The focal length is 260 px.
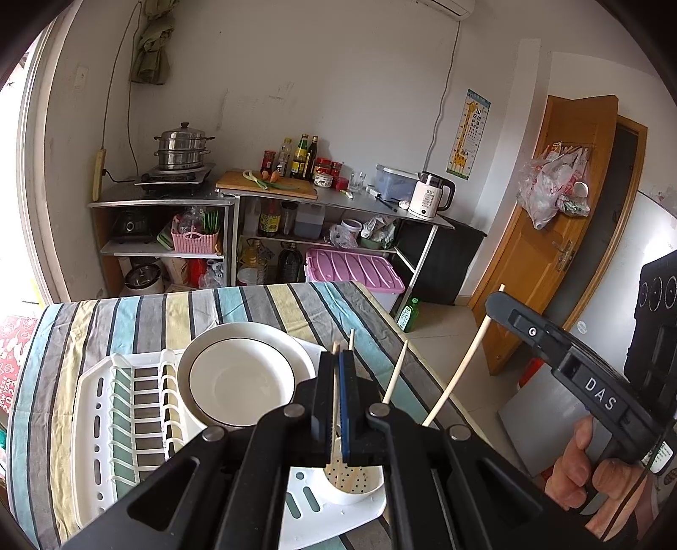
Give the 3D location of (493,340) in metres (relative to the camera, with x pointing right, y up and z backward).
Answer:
(1.116, -0.350, -1.559)

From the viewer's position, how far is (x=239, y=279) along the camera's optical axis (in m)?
1.385

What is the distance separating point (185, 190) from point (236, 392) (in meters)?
0.994

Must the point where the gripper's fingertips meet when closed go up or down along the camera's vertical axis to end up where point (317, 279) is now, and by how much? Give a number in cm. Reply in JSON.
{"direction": "up", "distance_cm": 9.4}

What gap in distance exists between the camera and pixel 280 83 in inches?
41.40

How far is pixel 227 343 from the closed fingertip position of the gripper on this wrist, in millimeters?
205

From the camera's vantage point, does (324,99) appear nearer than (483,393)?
Yes

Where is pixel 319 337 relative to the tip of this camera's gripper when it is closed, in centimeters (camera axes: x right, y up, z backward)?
(-2.6, -4.5, -31.1)

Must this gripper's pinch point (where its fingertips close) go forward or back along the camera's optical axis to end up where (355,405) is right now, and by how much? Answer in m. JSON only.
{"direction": "back", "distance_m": 0.049}

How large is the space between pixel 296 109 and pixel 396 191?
0.734 meters

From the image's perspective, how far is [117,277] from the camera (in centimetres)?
106.2

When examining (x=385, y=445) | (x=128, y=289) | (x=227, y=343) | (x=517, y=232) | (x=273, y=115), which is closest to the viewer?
(x=385, y=445)

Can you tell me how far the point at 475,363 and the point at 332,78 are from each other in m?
1.962

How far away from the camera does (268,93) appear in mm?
1073

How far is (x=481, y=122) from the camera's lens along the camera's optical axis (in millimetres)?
1376

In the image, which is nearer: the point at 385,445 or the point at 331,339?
the point at 385,445

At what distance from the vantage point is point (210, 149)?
1169mm

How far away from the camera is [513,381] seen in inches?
55.56

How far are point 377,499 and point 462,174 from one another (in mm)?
1990

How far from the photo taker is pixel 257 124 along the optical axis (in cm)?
116.5

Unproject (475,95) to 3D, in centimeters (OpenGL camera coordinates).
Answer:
(99.8, 138.0, -124.1)

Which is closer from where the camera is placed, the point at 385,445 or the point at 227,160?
the point at 385,445

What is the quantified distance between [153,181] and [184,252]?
1.179 ft

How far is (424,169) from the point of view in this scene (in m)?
1.541

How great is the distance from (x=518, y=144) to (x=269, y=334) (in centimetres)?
206.2

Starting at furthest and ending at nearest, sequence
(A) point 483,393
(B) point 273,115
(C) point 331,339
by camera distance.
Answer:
(A) point 483,393 > (B) point 273,115 > (C) point 331,339

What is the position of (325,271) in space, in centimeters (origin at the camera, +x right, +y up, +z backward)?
(-4.7, 10.3, -138.8)
